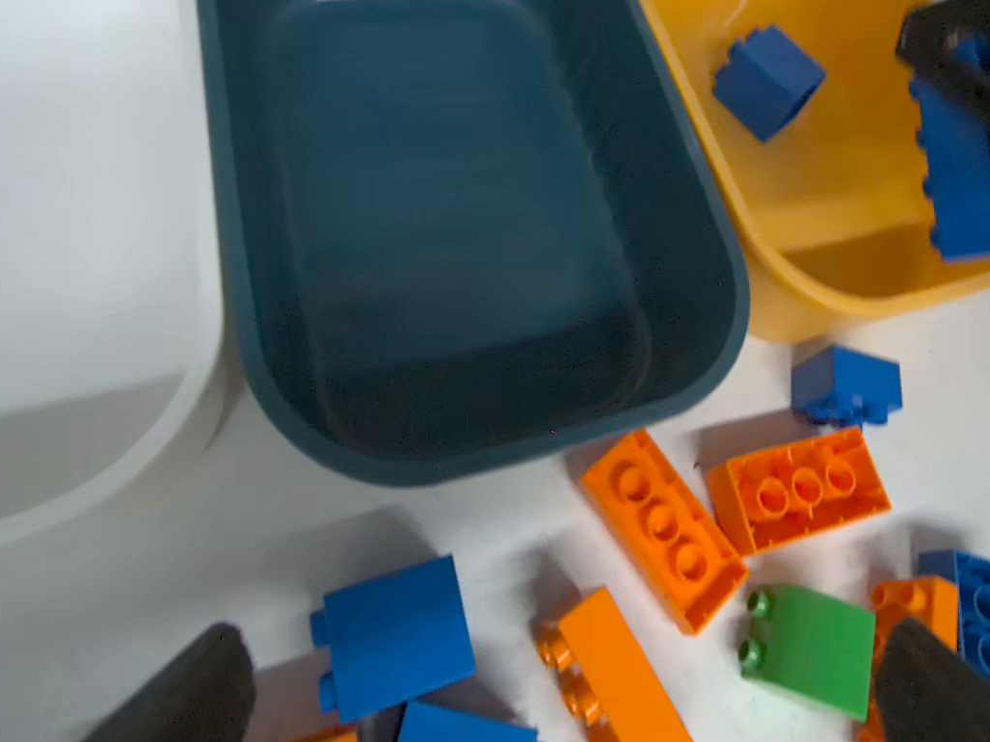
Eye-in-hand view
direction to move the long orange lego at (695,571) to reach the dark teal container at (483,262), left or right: left
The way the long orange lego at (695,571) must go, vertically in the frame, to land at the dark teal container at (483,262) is up.
